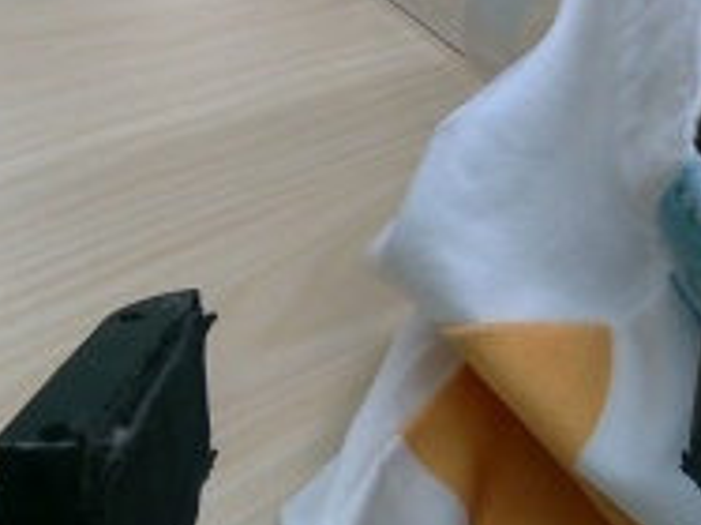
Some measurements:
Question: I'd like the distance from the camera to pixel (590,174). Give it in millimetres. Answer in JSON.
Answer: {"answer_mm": 181}

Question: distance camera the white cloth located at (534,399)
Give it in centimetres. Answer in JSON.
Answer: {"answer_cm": 16}

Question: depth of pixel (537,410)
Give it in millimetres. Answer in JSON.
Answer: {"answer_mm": 162}

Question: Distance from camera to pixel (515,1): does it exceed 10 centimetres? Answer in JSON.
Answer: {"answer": true}

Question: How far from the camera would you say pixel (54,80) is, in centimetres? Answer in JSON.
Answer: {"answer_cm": 34}

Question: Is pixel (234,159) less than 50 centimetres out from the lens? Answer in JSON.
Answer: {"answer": true}

